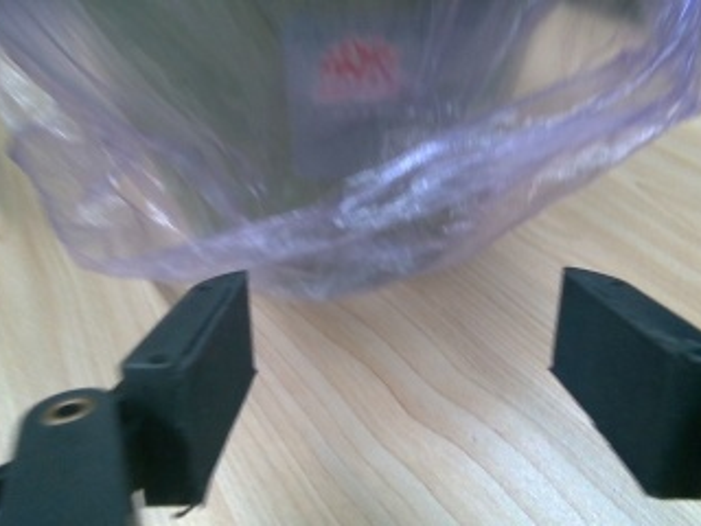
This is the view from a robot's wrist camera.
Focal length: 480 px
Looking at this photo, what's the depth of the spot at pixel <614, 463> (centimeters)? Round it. 16 centimeters.
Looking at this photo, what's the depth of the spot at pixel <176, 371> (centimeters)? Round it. 7 centimeters.
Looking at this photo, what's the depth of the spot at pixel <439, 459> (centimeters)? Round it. 16 centimeters.
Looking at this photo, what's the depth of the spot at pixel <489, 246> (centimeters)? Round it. 23 centimeters.
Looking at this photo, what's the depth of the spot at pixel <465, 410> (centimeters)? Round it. 18 centimeters.
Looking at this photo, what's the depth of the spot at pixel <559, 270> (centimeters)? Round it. 22 centimeters.
